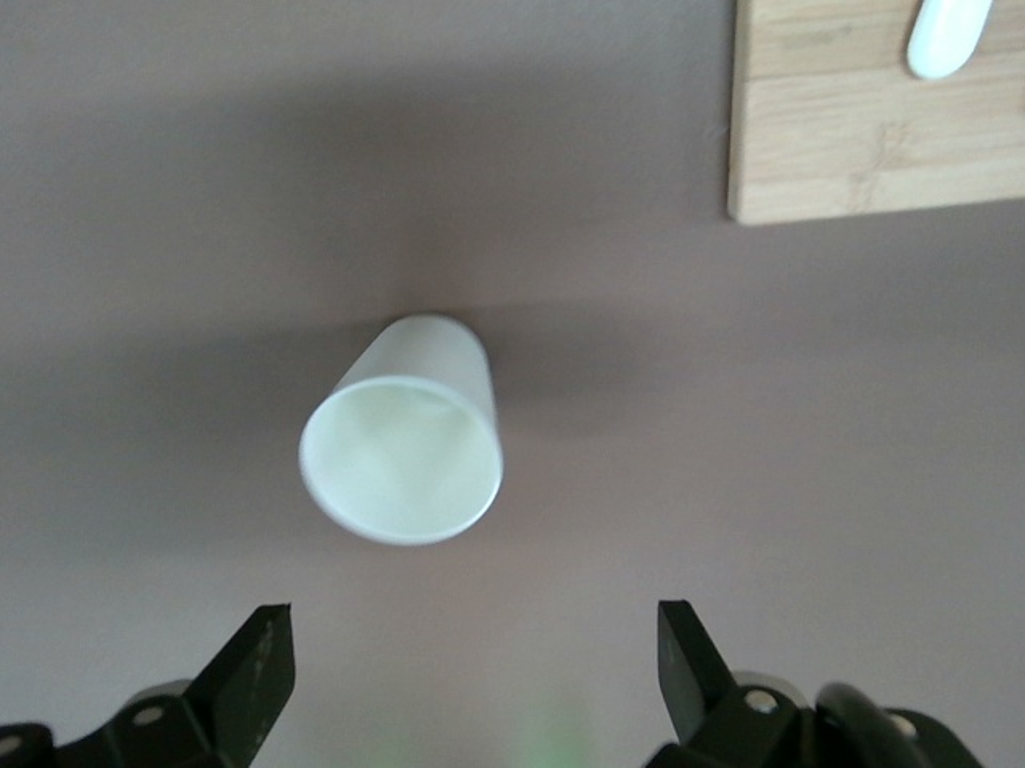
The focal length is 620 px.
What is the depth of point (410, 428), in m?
0.298
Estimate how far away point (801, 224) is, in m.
0.266
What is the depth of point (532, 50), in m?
0.234
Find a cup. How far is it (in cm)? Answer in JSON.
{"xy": [401, 448], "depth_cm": 28.7}
